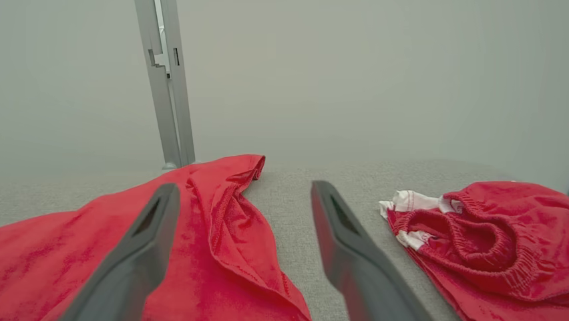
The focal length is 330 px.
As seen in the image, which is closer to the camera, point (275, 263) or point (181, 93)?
point (275, 263)

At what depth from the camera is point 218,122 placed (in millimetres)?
734

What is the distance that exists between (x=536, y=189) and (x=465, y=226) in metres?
0.086

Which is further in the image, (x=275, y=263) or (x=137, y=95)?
(x=137, y=95)

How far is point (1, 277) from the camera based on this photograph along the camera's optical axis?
8.14 inches

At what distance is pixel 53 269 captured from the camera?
220mm

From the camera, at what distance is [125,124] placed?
0.713 metres

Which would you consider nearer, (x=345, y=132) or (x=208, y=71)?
(x=208, y=71)

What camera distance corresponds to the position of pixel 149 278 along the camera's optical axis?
0.081 m

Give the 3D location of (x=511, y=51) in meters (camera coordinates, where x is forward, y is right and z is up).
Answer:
(0.736, 0.459, 0.222)

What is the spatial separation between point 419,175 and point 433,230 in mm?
161

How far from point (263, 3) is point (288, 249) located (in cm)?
51.5

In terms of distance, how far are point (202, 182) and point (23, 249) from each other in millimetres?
180

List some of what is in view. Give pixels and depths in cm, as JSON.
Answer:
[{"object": "cloth", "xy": [251, 233], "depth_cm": 31.2}]

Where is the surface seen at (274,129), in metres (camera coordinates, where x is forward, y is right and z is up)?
(0.751, -0.022, 0.070)

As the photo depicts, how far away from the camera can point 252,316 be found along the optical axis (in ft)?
0.754

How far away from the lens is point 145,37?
2.108 ft

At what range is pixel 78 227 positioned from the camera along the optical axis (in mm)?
252
